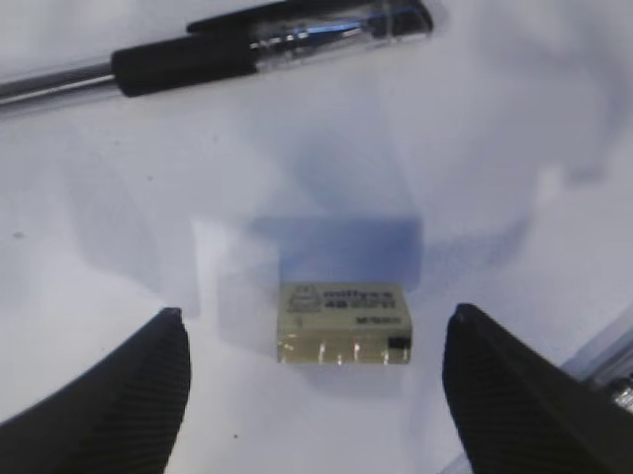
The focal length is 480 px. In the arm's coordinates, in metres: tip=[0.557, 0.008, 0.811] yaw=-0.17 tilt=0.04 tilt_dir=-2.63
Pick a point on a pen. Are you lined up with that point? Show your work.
Pen: at (280, 35)
Going straight down, the gripper lands at: (314, 320)
Error right in the picture ≈ -0.008 m
Error up in the picture ≈ 0.066 m
Picture right, in the arm's axes = (cos(yaw), sin(yaw)) = (cos(-0.17), sin(-0.17)) = (0.986, -0.169)
Picture up, in the arm's axes = (-sin(yaw), cos(yaw)) = (0.169, 0.986)
Move = error right × picture right + error up × picture up = -0.008 × (0.986, -0.169) + 0.066 × (0.169, 0.986) = (0.003, 0.066) m
New position = tip + move = (0.557, 0.008) + (0.003, 0.066) = (0.560, 0.074) m
Distance to move = √(0.003² + 0.066²) = 0.066 m
Lined up (within 0.02 m)? 0.066 ≥ 0.02, so no
